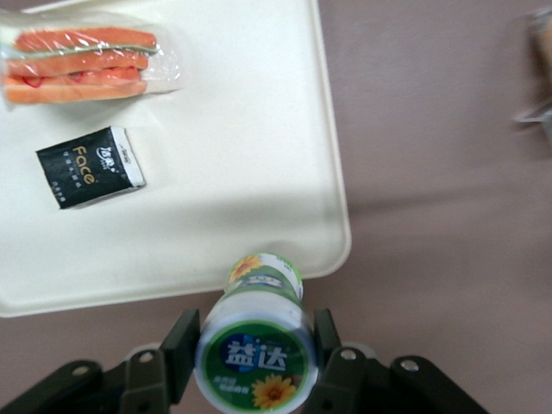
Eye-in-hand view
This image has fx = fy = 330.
[INFO] distance camera to the point at column 147, row 387 (inches): 3.4
[INFO] which farther the flat cream-white plastic tray located at column 224, row 172 vs the point at column 85, row 47: flat cream-white plastic tray located at column 224, row 172
[INFO] small round green-lidded gum canister pixel: column 256, row 348
[INFO] distant one of the point at column 287, row 78, the point at column 247, row 302: point at column 287, row 78
